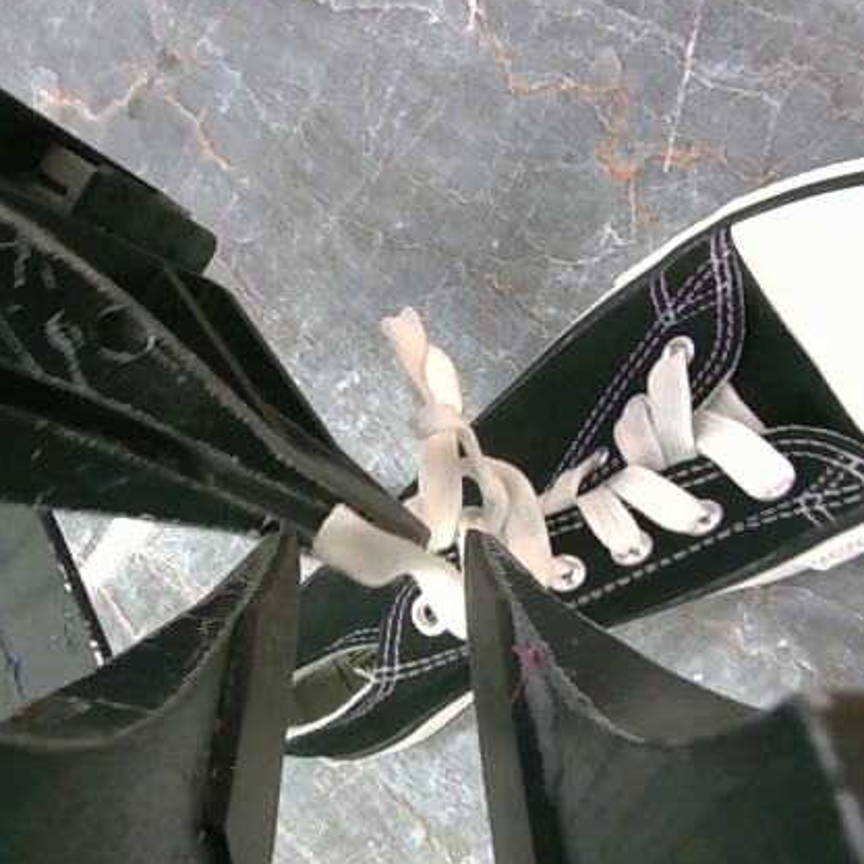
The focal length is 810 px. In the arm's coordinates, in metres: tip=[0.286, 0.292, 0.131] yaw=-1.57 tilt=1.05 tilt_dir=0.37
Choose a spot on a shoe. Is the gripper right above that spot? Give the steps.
Shoe: at (821, 363)
Spot straight below the gripper: (589, 532)
Offset right in the image ≈ 0.069 m
Offset up in the image ≈ 0.039 m
Image right, in the arm's axes = (cos(yaw), sin(yaw)) = (cos(-1.57), sin(-1.57)) = (0.001, -1.000)
Image up, in the arm's axes = (-sin(yaw), cos(yaw)) = (1.000, 0.001)
Move = offset right · image right + offset up · image up = 0.069 · (0.001, -1.000) + 0.039 · (1.000, 0.001) = (0.039, -0.069) m
New position = tip + move = (0.286, 0.292) + (0.039, -0.069) = (0.325, 0.223) m
Length of the move = √(0.039² + (-0.069)²) = 0.079 m
Lined up (within 0.02 m)? 0.079 ≥ 0.02, so no
